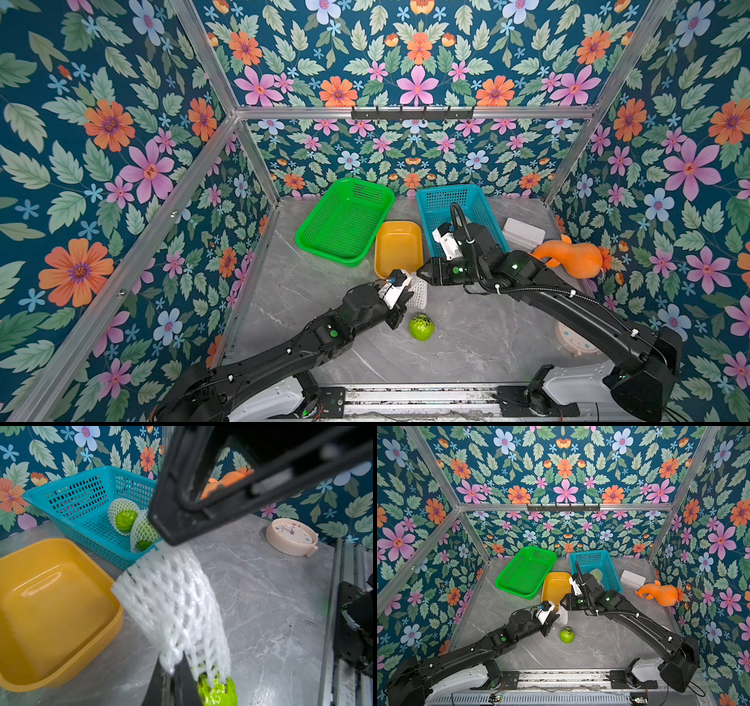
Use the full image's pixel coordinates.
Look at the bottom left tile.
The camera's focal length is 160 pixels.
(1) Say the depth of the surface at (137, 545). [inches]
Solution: 13.7 in
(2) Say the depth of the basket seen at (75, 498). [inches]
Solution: 16.4 in
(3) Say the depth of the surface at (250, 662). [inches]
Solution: 10.6 in
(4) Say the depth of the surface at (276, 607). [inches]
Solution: 13.9 in
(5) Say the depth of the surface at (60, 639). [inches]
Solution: 9.6 in
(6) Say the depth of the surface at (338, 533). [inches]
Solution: 22.5 in
